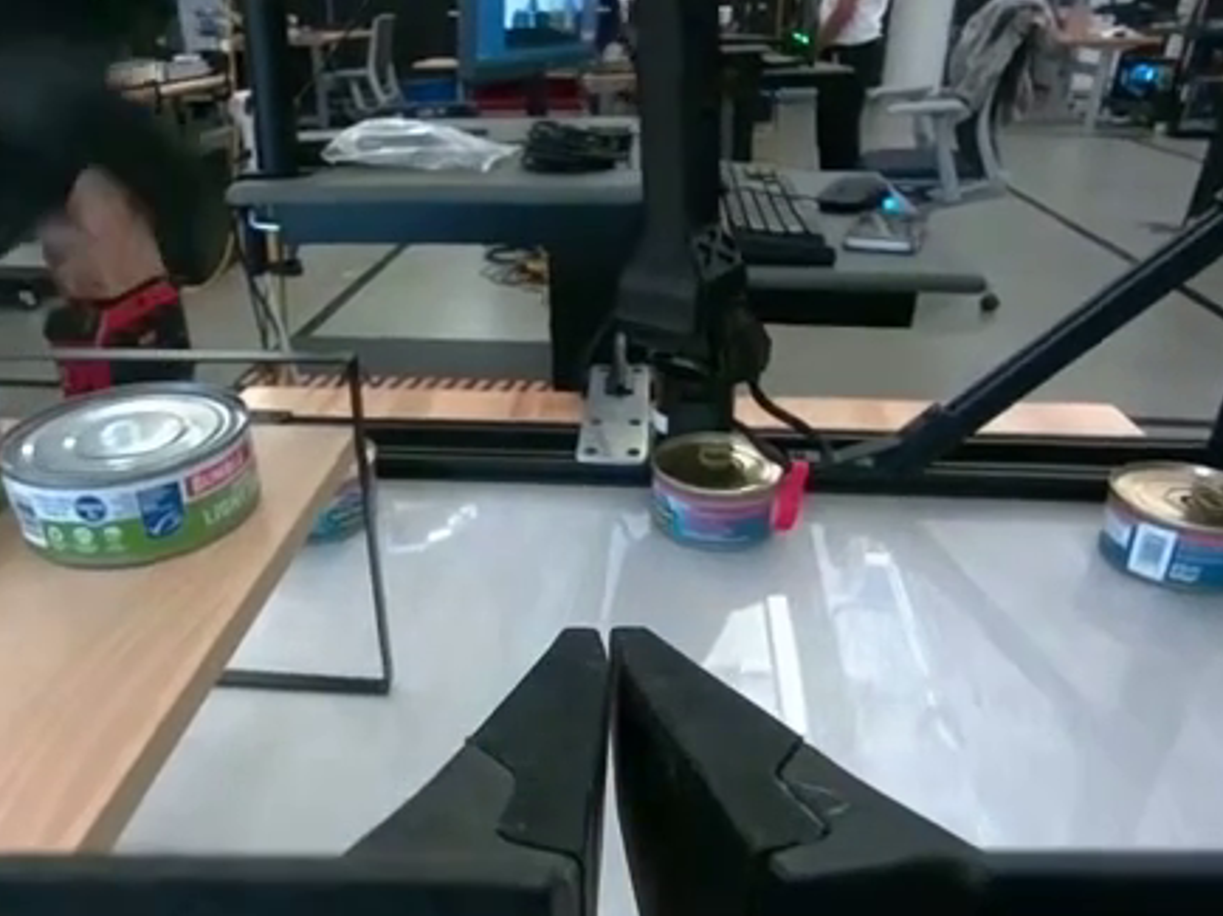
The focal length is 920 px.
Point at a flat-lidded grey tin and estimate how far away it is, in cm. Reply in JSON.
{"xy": [131, 477], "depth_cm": 28.7}
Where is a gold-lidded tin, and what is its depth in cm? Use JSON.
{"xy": [1196, 520], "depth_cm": 52.2}
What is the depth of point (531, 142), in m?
1.022
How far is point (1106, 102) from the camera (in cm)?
481.5
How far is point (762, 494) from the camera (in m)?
0.565
